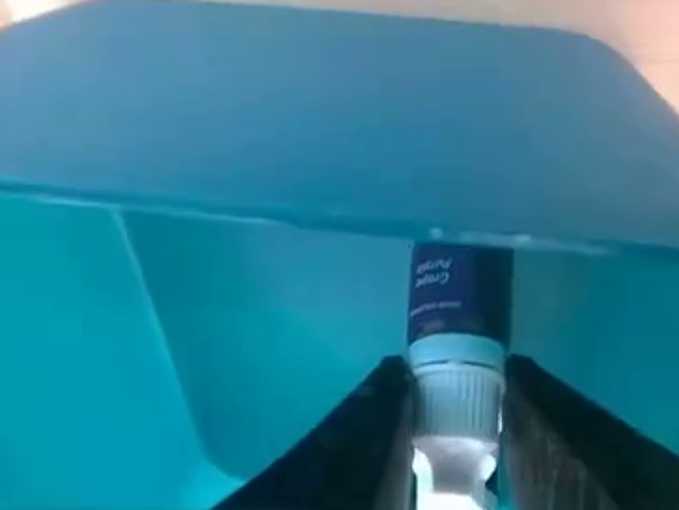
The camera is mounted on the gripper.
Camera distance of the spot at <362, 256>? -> Maybe 14.1 centimetres.
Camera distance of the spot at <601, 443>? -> Maybe 6.7 centimetres.
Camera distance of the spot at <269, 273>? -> Maybe 15.0 centimetres.
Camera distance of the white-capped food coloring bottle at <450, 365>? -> Maybe 9.7 centimetres.
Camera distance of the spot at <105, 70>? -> Maybe 8.0 centimetres.
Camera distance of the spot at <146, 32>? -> Maybe 9.4 centimetres.
